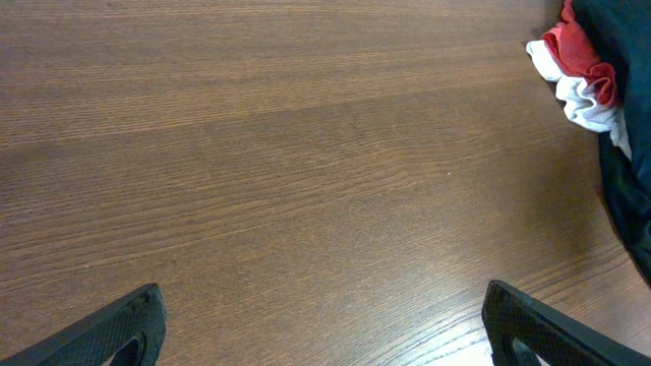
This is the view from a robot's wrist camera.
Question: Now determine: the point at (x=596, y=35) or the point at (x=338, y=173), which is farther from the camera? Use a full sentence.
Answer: In terms of distance to the camera, between the point at (x=596, y=35) and the point at (x=338, y=173) the larger belongs to the point at (x=596, y=35).

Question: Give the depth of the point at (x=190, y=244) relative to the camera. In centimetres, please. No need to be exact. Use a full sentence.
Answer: In camera coordinates, the point at (x=190, y=244) has a depth of 26 cm.

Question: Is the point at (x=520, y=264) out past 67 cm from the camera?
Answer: No.

